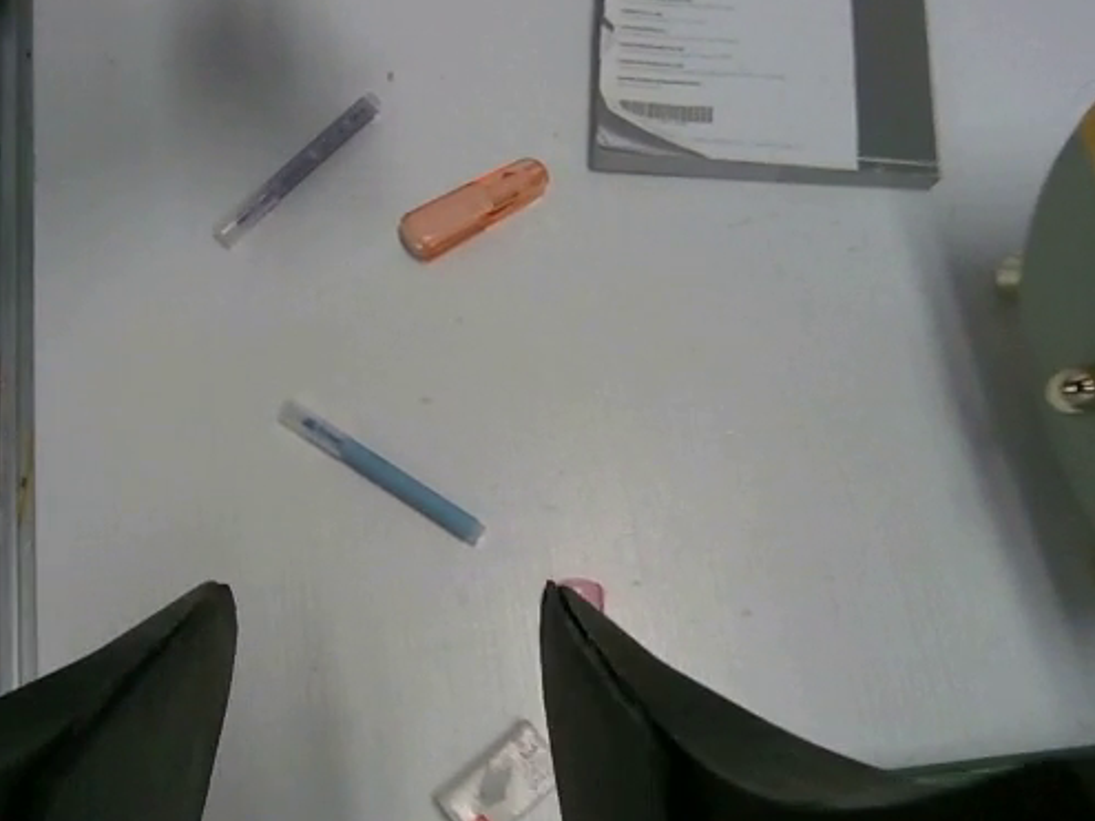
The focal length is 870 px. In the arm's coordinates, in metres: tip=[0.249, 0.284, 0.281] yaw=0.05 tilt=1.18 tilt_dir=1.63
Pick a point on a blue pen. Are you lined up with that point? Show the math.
Blue pen: pixel (297, 419)
Where the gripper would land if it went straight down: (423, 708)
Gap right in the image ≈ -0.064 m
Gap up in the image ≈ 0.142 m
Image right, in the arm's axes = (cos(yaw), sin(yaw)) = (cos(0.05), sin(0.05)) = (0.999, 0.050)
Image up, in the arm's axes = (-sin(yaw), cos(yaw)) = (-0.050, 0.999)
Move = gap right · image right + gap up · image up = -0.064 · (0.999, 0.050) + 0.142 · (-0.050, 0.999) = (-0.071, 0.139) m
New position = tip + move = (0.249, 0.284) + (-0.071, 0.139) = (0.178, 0.423) m
Length of the move = √((-0.071)² + 0.139²) = 0.156 m
Lined up (within 0.02 m)? 0.156 ≥ 0.02, so no
